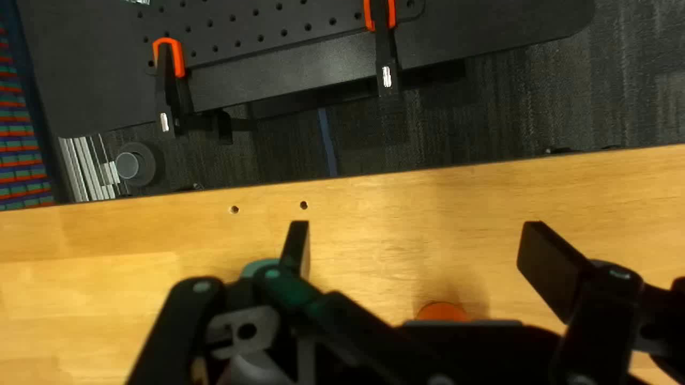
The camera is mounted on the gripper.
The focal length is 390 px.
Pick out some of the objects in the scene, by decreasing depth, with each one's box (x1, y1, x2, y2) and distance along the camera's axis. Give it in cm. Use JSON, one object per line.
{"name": "metal bar", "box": [317, 108, 338, 177], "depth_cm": 123.1}
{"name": "black perforated board", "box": [17, 0, 594, 137], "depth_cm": 45.4}
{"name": "orange round object", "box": [416, 302, 470, 322], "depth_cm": 40.1}

